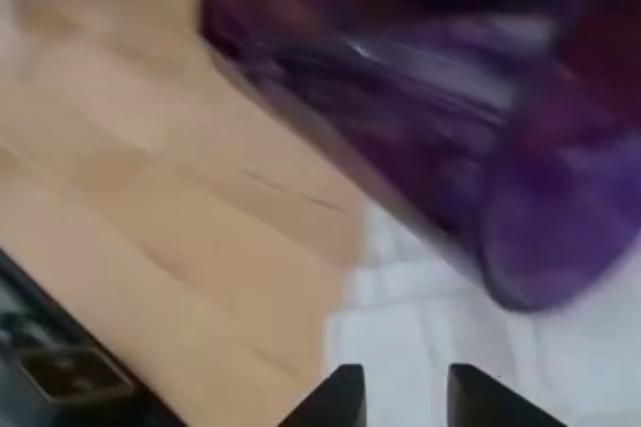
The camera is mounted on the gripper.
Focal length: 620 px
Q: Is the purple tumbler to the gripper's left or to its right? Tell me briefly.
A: Right for the purple tumbler.
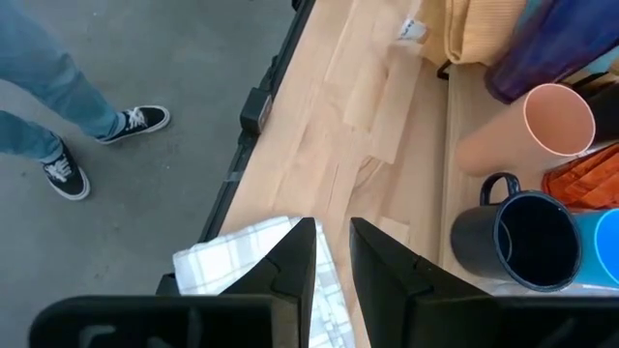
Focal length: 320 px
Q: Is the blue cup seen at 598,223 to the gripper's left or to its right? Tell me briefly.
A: Right for the blue cup seen at 598,223.
